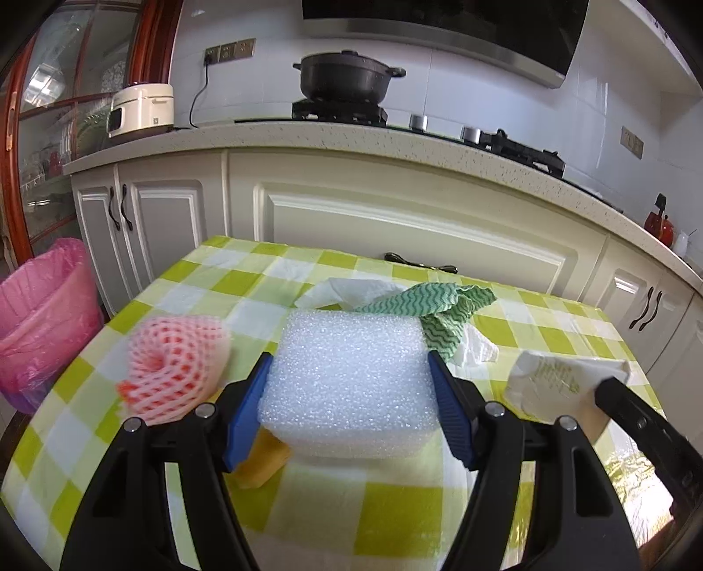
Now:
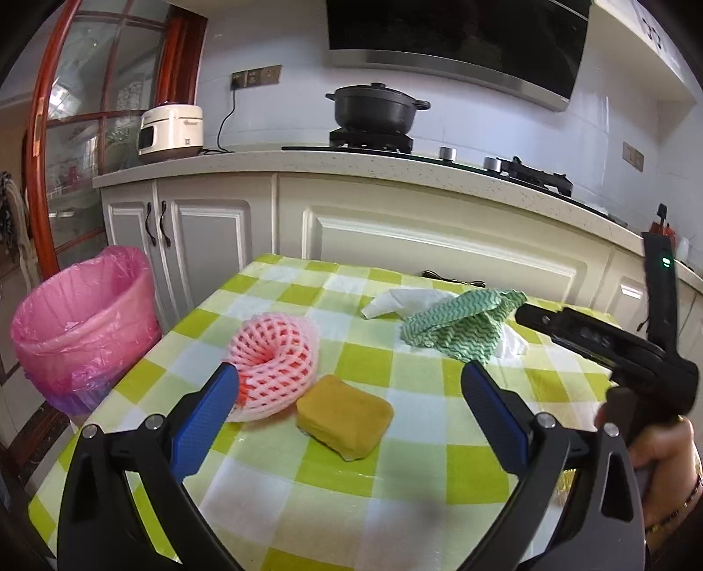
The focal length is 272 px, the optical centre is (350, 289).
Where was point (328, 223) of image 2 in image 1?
[281, 201]
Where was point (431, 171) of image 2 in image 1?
[390, 140]
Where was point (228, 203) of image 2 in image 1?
[182, 183]
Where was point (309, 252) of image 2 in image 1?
[262, 233]
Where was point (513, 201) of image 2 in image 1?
[492, 176]
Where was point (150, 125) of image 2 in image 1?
[119, 107]
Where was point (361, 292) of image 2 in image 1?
[304, 279]
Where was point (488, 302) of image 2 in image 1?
[439, 302]
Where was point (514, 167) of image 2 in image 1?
[498, 141]
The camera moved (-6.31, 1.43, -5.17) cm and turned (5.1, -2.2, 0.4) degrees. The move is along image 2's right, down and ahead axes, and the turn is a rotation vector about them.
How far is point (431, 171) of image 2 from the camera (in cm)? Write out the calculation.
In image 1: (390, 140)
Lens distortion: too large to triangulate
Estimated depth ≈ 39.8 cm
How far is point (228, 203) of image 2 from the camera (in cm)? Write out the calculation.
In image 1: (182, 183)
Lens distortion: too large to triangulate
Estimated depth ≈ 53.3 cm
